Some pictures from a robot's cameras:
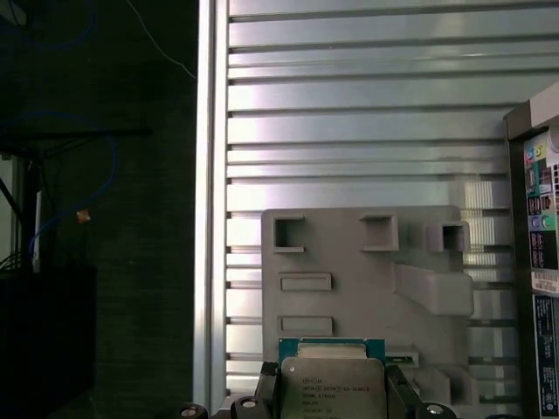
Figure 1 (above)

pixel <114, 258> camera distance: 124.3cm
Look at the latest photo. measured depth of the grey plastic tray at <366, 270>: 37.5cm
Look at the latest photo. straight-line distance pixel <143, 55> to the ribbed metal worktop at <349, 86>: 117.1cm
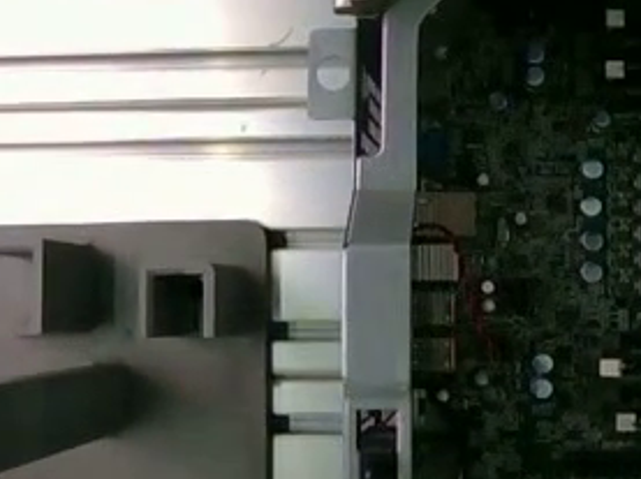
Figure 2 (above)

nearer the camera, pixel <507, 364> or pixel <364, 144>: pixel <364, 144>
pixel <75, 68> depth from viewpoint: 42.8cm
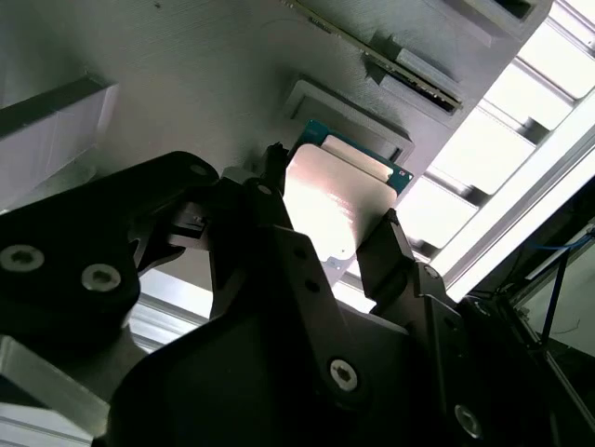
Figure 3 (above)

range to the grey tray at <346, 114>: 15.2cm
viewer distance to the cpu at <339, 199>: 14.2cm
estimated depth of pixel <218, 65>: 15.3cm
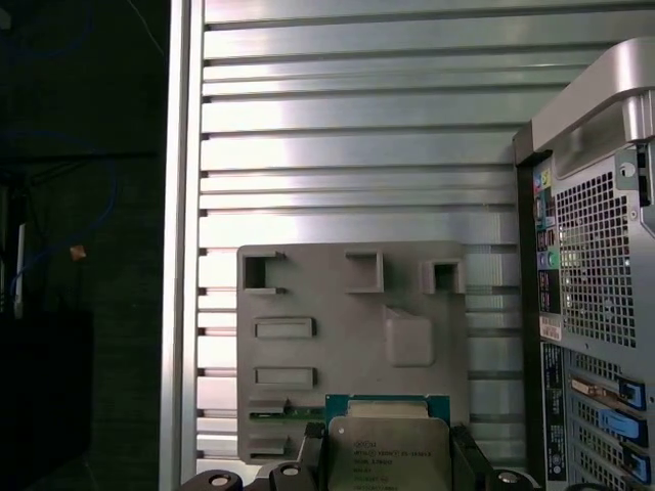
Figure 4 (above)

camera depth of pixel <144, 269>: 125.5cm
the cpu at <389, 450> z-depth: 12.0cm
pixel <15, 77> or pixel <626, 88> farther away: pixel <15, 77>
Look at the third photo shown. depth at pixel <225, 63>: 15.3cm
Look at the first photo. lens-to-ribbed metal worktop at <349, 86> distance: 39.9cm
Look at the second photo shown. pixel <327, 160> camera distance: 40.0cm
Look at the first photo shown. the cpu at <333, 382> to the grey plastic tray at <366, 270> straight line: 25.9cm
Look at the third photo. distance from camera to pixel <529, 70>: 15.8cm
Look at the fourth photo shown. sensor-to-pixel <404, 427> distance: 12.1cm
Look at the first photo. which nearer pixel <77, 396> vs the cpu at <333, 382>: the cpu at <333, 382>
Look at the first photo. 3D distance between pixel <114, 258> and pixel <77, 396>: 46.4cm
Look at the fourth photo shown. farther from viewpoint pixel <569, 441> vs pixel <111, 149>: pixel <111, 149>
